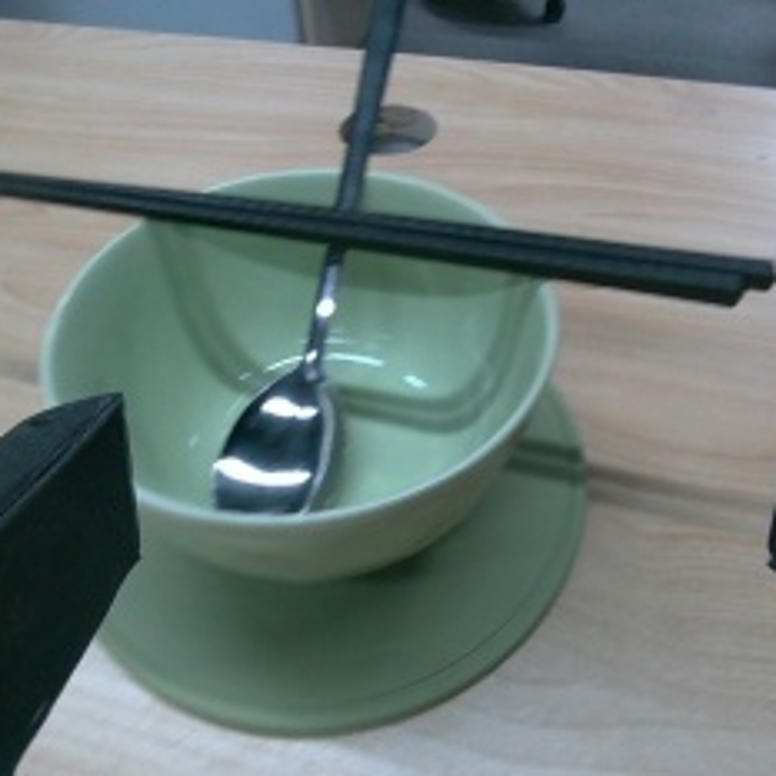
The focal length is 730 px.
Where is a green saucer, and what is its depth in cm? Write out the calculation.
Pixel: (281, 657)
Opposite edges: (135, 674), (584, 515)
Span in the image = √((584 − 135)² + (674 − 515)²) = 476 px
Physical span ≈ 12.7 cm
Distance from the camera = focal length × physical span ÷ span in the image = 730 × 12.7 ÷ 476 = 19.5 cm
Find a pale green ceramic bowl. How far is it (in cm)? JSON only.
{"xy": [178, 318], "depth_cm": 21.3}
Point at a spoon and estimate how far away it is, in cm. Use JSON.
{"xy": [278, 451], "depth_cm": 19.1}
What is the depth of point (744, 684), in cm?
17.8
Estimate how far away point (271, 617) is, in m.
0.190
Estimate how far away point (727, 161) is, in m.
0.332
